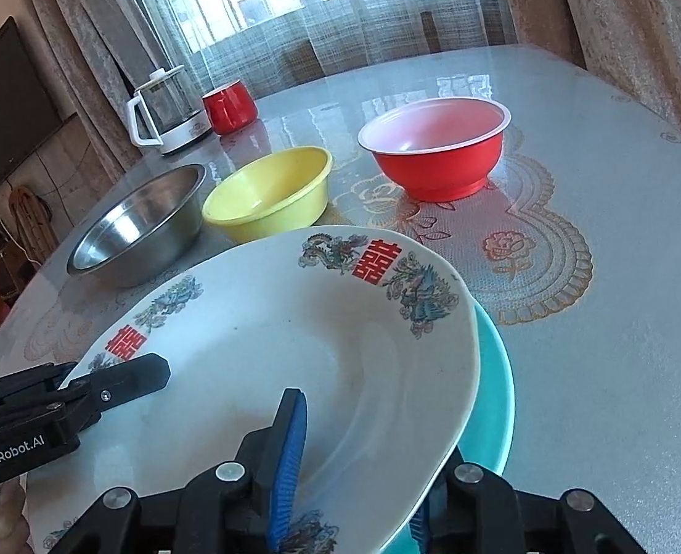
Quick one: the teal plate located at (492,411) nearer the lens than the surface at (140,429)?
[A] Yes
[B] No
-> [A] Yes
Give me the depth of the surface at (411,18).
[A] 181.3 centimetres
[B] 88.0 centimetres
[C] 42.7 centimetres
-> [B] 88.0 centimetres
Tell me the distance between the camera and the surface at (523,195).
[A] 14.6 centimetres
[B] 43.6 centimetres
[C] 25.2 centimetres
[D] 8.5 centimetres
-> [C] 25.2 centimetres
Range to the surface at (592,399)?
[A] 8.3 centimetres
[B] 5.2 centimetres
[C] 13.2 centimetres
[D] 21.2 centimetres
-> [C] 13.2 centimetres
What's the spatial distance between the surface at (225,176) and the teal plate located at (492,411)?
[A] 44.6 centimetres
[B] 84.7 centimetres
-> [A] 44.6 centimetres
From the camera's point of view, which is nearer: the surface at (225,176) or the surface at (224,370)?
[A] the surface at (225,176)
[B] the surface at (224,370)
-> [B] the surface at (224,370)
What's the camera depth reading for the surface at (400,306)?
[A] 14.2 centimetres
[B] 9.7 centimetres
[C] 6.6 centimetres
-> [A] 14.2 centimetres
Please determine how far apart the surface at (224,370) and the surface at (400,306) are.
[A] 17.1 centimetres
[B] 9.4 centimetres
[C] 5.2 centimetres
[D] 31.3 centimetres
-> [B] 9.4 centimetres
